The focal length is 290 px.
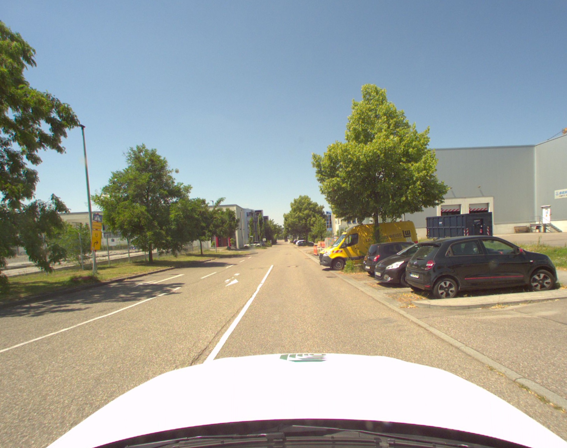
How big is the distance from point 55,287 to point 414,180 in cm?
1594

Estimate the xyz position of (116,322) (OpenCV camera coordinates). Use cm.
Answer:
(-378, 224, 657)

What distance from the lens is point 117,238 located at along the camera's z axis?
23026 millimetres

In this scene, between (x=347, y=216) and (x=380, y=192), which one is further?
(x=347, y=216)

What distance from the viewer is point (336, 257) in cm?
1665

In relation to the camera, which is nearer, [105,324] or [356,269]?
[105,324]

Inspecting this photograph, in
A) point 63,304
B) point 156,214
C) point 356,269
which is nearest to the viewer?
point 63,304

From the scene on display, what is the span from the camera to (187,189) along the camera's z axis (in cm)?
2307

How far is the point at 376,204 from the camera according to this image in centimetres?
1348

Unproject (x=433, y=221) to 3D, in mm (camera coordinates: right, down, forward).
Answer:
(15945, -204, 29358)

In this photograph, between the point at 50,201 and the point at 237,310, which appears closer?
the point at 237,310

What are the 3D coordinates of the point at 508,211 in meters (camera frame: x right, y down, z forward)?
(29.35, -1.63, 35.76)

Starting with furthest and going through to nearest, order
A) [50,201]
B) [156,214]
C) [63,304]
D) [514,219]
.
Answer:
1. [514,219]
2. [156,214]
3. [50,201]
4. [63,304]

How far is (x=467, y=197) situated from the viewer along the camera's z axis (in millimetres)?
35882

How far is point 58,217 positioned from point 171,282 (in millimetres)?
5207

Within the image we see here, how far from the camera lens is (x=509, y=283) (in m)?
6.83

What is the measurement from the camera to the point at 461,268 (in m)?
6.84

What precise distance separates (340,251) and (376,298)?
28.3 feet

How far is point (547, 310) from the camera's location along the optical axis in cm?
510

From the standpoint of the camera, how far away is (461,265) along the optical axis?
22.4 ft

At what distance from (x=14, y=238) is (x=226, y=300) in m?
7.22

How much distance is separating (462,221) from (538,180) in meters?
21.3

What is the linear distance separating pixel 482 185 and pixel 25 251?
43319 millimetres
